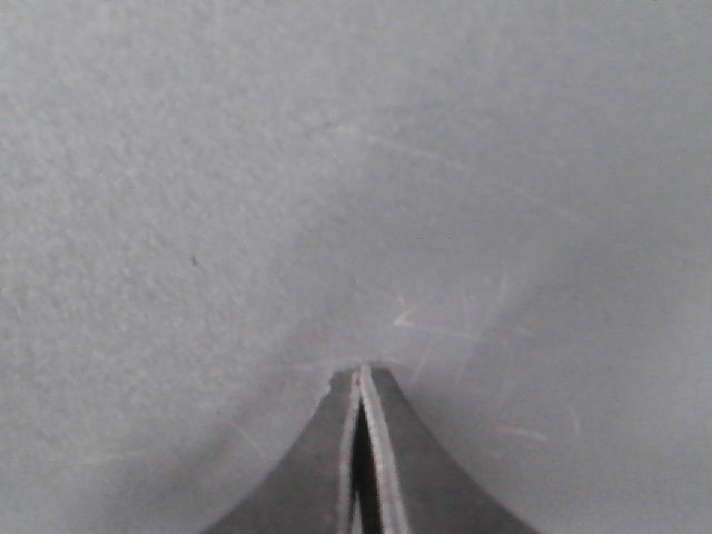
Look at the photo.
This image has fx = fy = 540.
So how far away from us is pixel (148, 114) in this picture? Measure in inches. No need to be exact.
4
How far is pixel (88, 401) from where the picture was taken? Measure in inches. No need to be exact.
4
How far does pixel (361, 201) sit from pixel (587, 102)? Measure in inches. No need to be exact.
2
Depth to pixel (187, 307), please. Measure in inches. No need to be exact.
4
